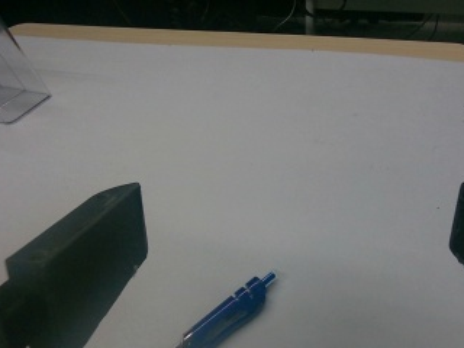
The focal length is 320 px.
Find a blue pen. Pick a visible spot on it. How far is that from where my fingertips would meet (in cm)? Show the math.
Where the fingertips would meet: at (292, 191), depth: about 11.2 cm
Blue pen: at (241, 306), depth: about 17.0 cm
Ahead = object depth - fingertip depth = 17.0 - 11.2 = 5.8 cm
Right of the fingertips: about -2.3 cm
Down from the fingertips: about 6.5 cm
Distance = sqrt(ahead^2 + right^2 + down^2) = sqrt(5.8^2 + (-2.3)^2 + 6.5^2) = 9.0 cm
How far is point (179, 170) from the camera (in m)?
0.260
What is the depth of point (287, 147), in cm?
26.9
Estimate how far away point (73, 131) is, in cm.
31.1
